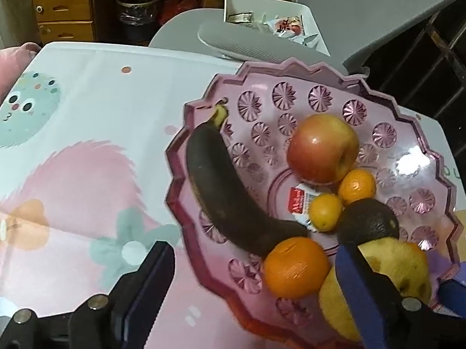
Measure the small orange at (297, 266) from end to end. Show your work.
Physical size ≈ 4.5 cm
Opposite edges: (263, 278), (327, 257)
Size in pixels = √((327 − 263)² + (278 − 257)²) = 67 px
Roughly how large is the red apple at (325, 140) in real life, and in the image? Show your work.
Physical size ≈ 6.6 cm
Opposite edges: (312, 183), (334, 115)
Size in pixels = √((334 − 312)² + (183 − 115)²) = 71 px
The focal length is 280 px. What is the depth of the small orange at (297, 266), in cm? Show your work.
Distance = focal length × physical size ÷ size in pixels = 280 × 4.5 ÷ 67 = 18.8 cm
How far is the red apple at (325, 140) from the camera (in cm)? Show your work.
Distance = focal length × physical size ÷ size in pixels = 280 × 6.6 ÷ 71 = 26.0 cm
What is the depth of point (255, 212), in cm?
19.3
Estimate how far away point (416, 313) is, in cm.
6.8
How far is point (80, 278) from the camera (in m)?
0.190
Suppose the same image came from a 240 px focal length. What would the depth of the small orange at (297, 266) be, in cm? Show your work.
Distance = focal length × physical size ÷ size in pixels = 240 × 4.5 ÷ 67 = 16.1 cm
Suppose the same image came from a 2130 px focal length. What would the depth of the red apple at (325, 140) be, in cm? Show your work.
Distance = focal length × physical size ÷ size in pixels = 2130 × 6.6 ÷ 71 = 198.0 cm
